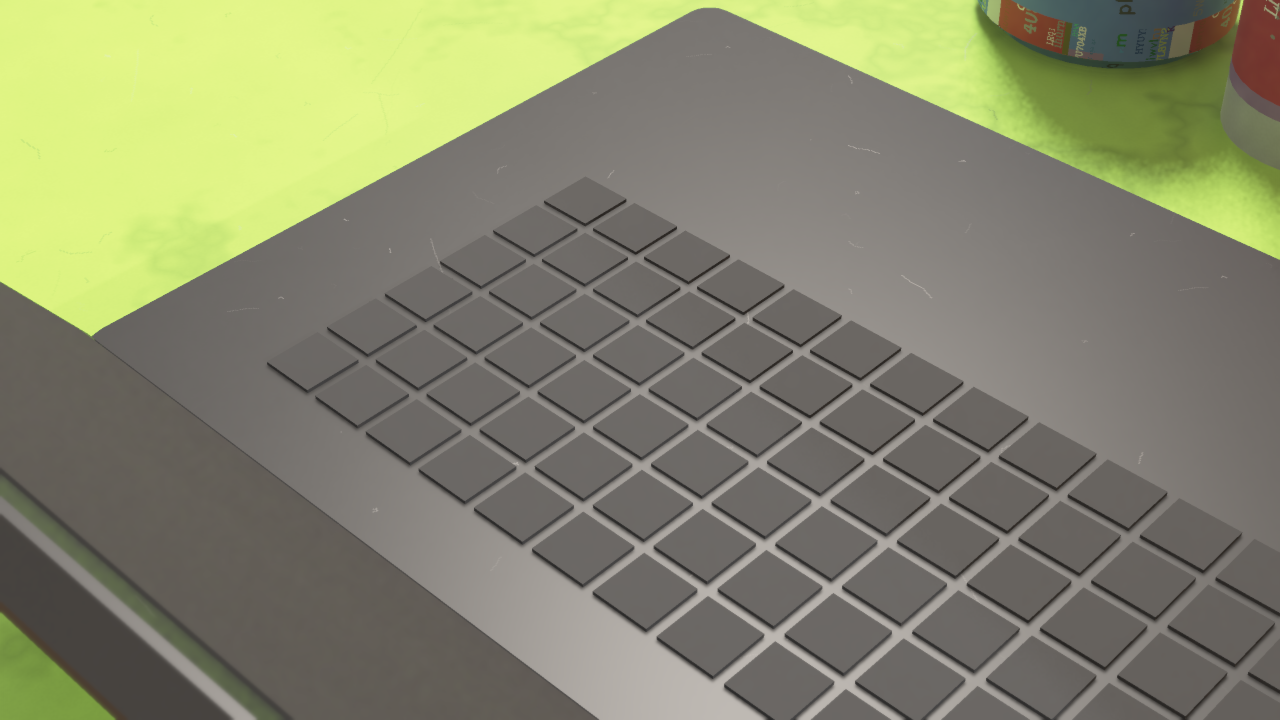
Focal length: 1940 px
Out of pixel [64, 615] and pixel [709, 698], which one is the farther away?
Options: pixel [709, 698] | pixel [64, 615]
pixel [709, 698]
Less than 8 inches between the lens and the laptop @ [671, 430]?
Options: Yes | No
No
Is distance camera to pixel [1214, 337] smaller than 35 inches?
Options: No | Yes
Yes
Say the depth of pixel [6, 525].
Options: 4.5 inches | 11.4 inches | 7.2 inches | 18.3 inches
7.2 inches
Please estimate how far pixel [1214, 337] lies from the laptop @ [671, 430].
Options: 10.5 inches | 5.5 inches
5.5 inches
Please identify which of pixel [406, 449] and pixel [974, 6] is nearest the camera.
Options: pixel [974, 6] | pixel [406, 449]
pixel [406, 449]
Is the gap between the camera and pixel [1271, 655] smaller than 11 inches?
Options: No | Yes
No
